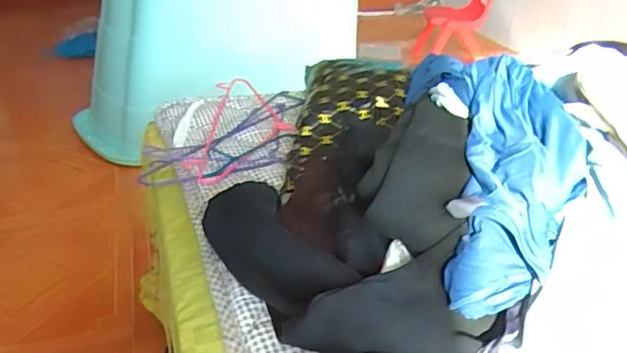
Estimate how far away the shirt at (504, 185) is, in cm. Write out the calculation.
Edge pixels: (433, 54), (489, 315)
Real size: about 28.5 cm
Size in the image = sqrt((489 - 433)^2 + (315 - 54)^2) = 267 px
Focal length: about 530 px
Distance = focal length * real size / size in the image = 530 * 28.5 / 267 = 56.6 cm
